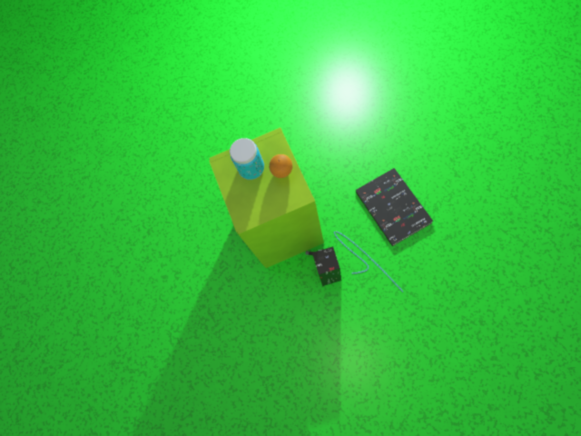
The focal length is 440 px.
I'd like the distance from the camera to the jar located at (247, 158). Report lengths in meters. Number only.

1.16

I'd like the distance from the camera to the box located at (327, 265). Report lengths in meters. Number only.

1.38

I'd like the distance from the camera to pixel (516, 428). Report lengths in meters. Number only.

1.33

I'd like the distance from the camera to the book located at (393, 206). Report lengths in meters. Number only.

1.59

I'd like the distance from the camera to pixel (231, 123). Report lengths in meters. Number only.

1.82

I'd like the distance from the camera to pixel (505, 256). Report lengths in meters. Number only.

1.50

